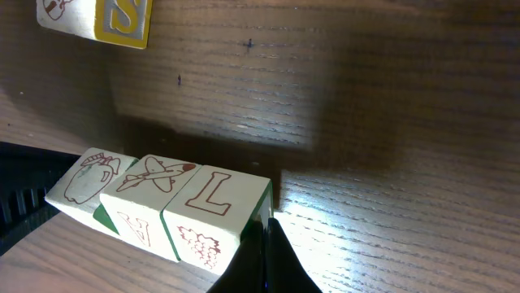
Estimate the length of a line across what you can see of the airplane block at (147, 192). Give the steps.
Physical size: about 3.8 cm
Opposite edges: (135, 245), (156, 156)
Size in pixels = sqrt((156 - 135)^2 + (245 - 156)^2) = 91 px
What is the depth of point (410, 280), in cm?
11.0
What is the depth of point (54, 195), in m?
0.117
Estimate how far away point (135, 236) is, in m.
0.107
